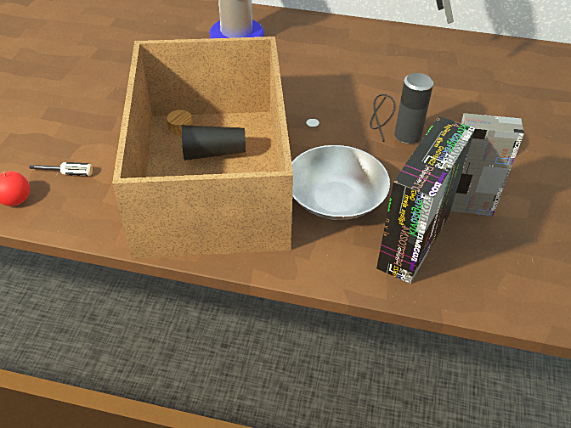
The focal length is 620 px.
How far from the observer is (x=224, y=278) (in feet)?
3.251

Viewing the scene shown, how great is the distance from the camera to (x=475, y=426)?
1.566 metres

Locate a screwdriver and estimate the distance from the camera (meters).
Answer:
(69, 168), 1.130 meters

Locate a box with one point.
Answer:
[487,162]

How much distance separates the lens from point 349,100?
1.318 m

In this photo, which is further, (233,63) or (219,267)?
(233,63)

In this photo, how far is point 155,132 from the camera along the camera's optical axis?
1.231 meters

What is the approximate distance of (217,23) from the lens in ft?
4.784

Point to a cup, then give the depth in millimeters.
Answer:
(212, 141), 1137 millimeters

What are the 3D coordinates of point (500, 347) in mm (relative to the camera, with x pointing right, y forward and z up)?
(590, 1724, -368)

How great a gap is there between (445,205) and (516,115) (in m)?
0.414

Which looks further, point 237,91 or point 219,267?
point 237,91

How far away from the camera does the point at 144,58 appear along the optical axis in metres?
1.168

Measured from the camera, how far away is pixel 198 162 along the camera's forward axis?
1173mm

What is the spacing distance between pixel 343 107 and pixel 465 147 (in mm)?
415

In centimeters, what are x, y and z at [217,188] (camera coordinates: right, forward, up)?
(-9.9, 91.7, 3.7)

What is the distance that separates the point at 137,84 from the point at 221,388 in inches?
34.24

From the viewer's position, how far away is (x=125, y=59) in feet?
4.637

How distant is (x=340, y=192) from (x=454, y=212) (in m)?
0.202
